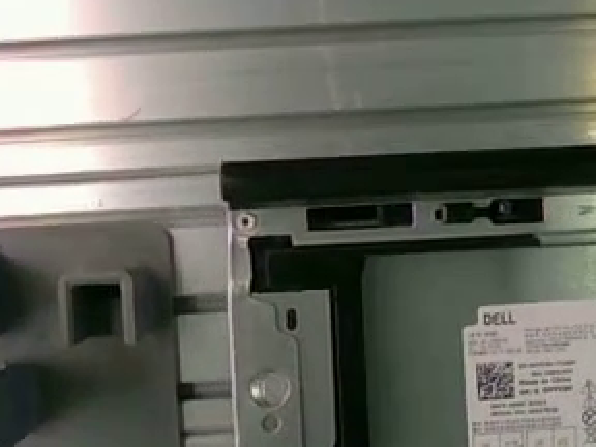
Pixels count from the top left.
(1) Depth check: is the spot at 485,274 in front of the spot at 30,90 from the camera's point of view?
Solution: yes
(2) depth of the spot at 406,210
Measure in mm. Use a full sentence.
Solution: The camera sees the spot at 406,210 at a depth of 208 mm.
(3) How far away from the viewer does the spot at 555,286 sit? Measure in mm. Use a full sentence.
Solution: In camera coordinates, the spot at 555,286 has a depth of 217 mm.
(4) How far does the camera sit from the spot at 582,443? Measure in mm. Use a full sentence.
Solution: From the viewpoint of this photo, the spot at 582,443 is 218 mm away.
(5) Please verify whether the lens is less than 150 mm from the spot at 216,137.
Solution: no
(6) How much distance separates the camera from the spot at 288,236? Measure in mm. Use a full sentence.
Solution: The camera is separated from the spot at 288,236 by 207 mm.
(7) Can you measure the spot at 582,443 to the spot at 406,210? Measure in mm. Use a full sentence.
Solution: In the real scene, the spot at 582,443 and the spot at 406,210 are separated by 80 mm, point to point.
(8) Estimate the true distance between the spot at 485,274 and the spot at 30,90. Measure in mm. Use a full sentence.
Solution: The spot at 485,274 and the spot at 30,90 are 244 mm apart.
